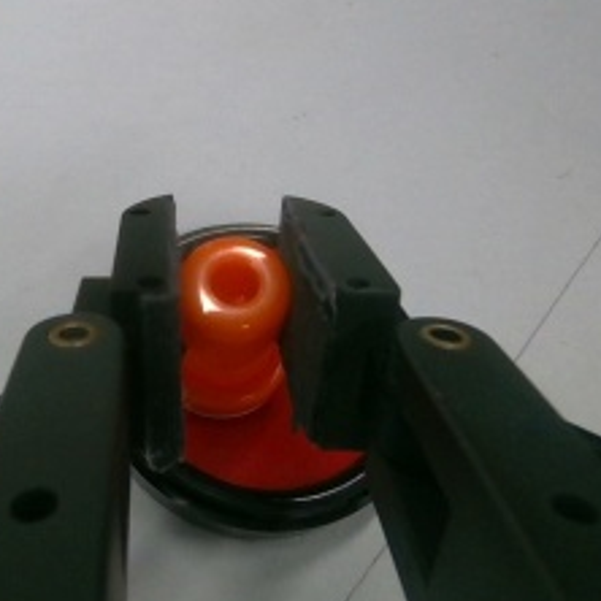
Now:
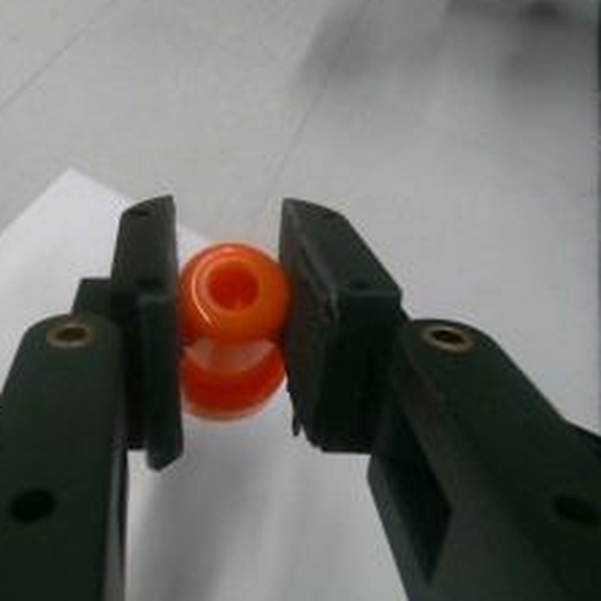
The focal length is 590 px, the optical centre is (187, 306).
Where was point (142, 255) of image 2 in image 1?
on the gripper
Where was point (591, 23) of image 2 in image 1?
out of view
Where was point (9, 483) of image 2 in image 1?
on the gripper
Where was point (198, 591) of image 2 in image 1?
out of view
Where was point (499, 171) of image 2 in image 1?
out of view
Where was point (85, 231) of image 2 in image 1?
out of view
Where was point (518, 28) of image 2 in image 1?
out of view
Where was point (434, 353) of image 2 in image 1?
on the gripper
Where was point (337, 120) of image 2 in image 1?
out of view
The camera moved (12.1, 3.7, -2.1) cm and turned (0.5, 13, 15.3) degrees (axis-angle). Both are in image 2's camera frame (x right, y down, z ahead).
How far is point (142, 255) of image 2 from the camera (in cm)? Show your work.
Same point in image 1: it moves with the camera, so can't triangulate
Depth by eye ~ 8.3 cm
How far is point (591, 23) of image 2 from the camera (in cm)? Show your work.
Same point in image 1: out of view, so can't triangulate
Depth by eye ~ 28.4 cm
